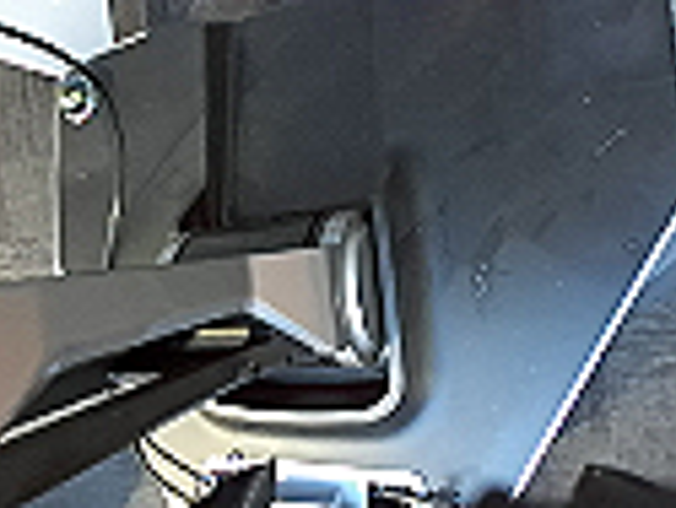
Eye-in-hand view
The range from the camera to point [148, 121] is 53.1 centimetres.
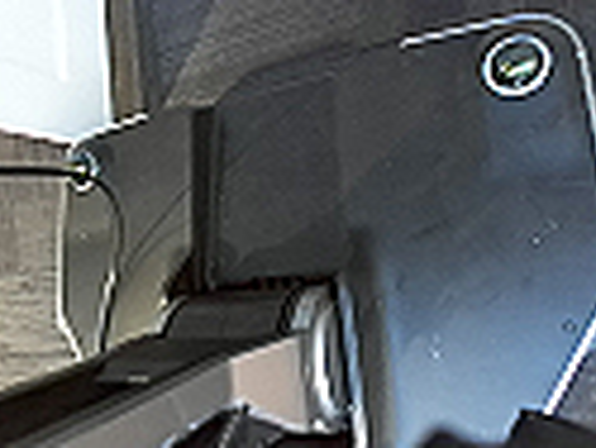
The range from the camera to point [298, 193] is 48.8 centimetres.
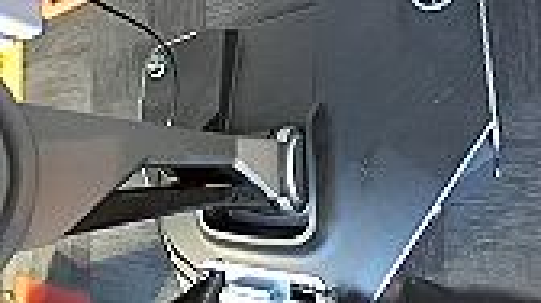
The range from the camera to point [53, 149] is 14.7 centimetres.
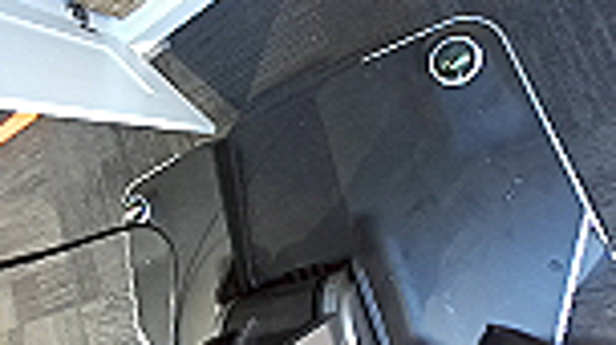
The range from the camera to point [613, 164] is 56.0 centimetres.
